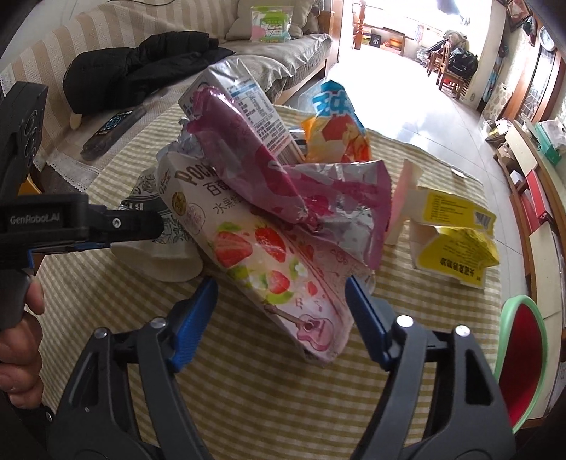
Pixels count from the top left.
* **the point at (325, 381) depth value:** 0.119 meters
* **strawberry-printed snack box visible:** yes
* **yellow box (x, y):** (455, 240)
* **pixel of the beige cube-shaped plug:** can't see any beige cube-shaped plug
